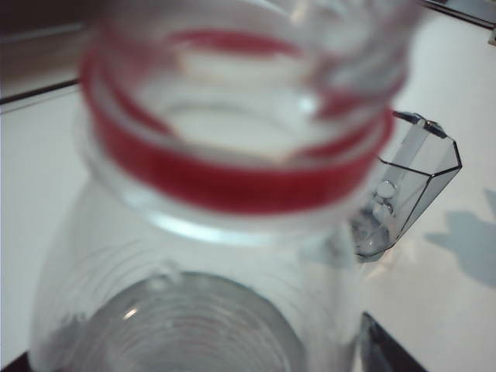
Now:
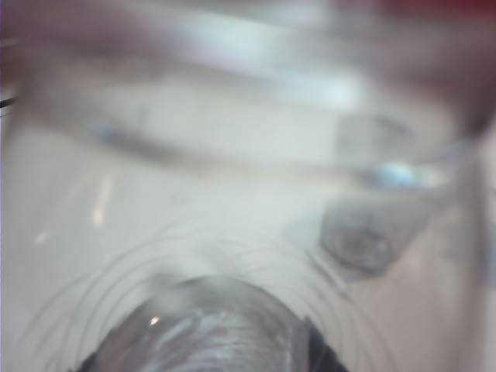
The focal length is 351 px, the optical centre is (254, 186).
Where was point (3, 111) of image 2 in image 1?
[32, 99]
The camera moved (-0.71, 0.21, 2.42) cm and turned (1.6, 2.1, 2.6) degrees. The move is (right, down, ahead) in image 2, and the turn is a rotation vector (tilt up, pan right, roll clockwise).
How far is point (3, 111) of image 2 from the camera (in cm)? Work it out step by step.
Match in image 1: (32, 99)
Lens distortion: small
With the camera's turn undone = (32, 99) rotated by (-1.6, -2.1, -2.6) degrees = (11, 118)
Shift in x = 11 - 3 = 8 px, too small to triangulate
Depth by eye ≈ 34.8 cm
